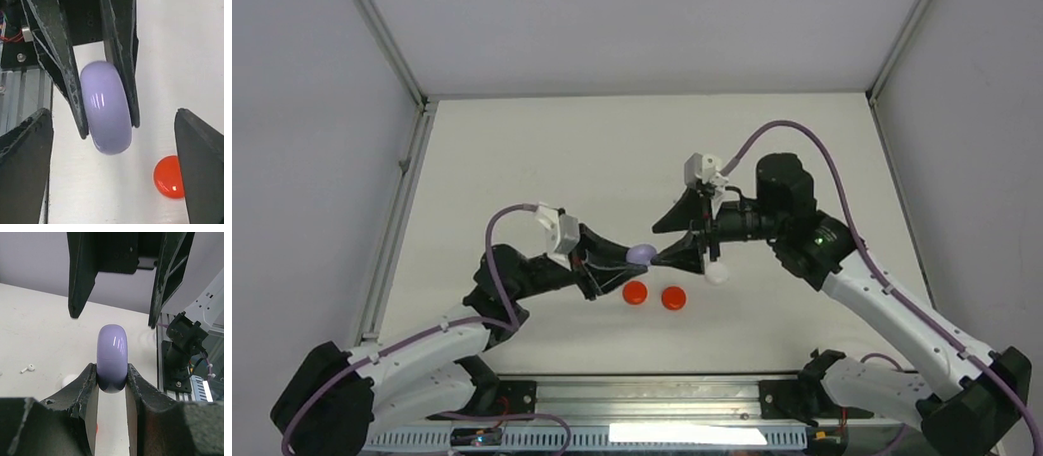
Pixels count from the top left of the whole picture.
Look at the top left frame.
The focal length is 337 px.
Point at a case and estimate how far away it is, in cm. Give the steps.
Pixel: (106, 106)
Edges: (96, 60), (116, 154)
Apparent size = sqrt((116 - 96)**2 + (154 - 60)**2) = 96 px
Actual size ~ 4.9 cm
Distance = focal length * actual size / apparent size = 337 * 4.9 / 96 = 17.2 cm
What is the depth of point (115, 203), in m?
0.395
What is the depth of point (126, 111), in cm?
16.9
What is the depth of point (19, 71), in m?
0.512
